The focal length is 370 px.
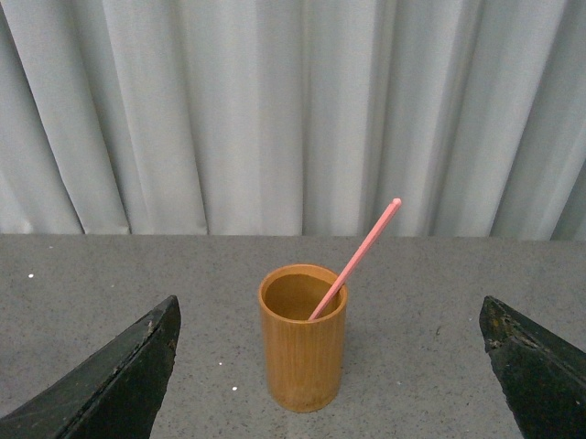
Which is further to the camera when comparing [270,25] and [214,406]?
[270,25]

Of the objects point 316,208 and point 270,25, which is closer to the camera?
point 270,25

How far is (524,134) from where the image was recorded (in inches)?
23.86

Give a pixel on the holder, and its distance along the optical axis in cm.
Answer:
(304, 337), 31.2 cm

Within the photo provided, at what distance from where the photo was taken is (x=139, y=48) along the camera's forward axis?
48.4cm

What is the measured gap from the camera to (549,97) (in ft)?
1.899

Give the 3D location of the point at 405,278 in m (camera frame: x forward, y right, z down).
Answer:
(0.551, 0.169, 0.083)

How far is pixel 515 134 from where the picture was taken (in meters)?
0.576

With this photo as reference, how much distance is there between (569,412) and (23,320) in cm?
58.3

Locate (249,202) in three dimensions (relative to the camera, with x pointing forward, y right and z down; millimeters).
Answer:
(628, -75, -37)

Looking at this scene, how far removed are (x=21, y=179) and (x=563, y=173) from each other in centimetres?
90.7

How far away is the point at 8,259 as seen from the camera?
1.932ft

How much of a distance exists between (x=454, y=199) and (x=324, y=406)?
47.0 centimetres

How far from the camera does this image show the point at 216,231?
676 millimetres

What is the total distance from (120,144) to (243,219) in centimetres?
23.3

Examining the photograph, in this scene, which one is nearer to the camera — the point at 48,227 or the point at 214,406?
the point at 214,406

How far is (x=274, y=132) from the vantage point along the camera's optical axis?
55.4 cm

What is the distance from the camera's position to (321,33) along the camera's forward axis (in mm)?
525
